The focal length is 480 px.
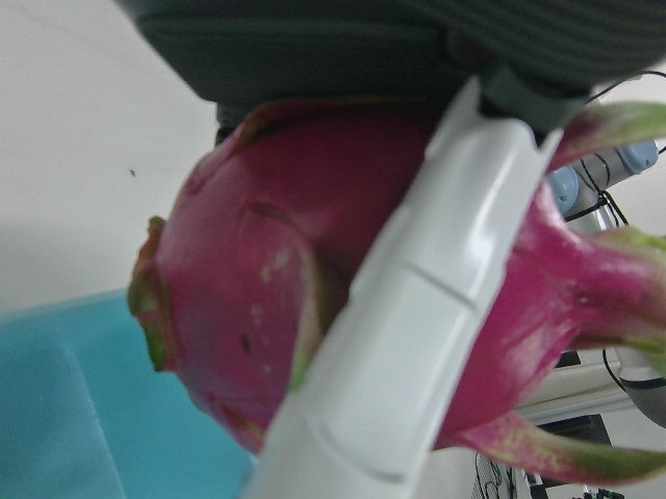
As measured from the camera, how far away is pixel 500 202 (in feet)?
0.23

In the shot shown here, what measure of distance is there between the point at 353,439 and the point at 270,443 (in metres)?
0.01

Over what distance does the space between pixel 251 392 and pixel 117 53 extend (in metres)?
0.46

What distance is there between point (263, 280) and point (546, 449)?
7.8 cm

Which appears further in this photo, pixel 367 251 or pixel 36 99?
pixel 36 99

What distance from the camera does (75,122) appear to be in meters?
0.39

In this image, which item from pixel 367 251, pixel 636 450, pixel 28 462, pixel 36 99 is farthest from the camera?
pixel 36 99

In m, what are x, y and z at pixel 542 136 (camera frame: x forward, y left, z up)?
(0.074, -0.032, 0.017)

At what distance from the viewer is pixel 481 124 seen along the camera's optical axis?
73 millimetres

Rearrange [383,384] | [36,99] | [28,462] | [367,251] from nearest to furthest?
[383,384] < [367,251] < [28,462] < [36,99]

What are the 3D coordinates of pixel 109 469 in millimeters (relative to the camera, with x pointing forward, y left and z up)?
(306, 143, -142)

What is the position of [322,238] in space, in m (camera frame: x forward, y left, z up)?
(0.089, 0.002, 0.002)

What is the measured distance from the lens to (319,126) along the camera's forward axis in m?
0.10

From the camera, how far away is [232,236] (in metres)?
0.10

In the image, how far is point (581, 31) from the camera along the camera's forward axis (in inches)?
2.44

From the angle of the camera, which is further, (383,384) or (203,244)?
(203,244)

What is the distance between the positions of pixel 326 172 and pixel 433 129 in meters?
0.02

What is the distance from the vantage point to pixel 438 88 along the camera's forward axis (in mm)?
88

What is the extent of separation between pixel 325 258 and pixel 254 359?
0.103 ft

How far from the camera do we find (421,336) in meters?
0.07

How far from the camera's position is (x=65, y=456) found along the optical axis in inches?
11.22

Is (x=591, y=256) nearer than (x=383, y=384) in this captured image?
No

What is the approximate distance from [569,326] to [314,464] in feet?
0.20
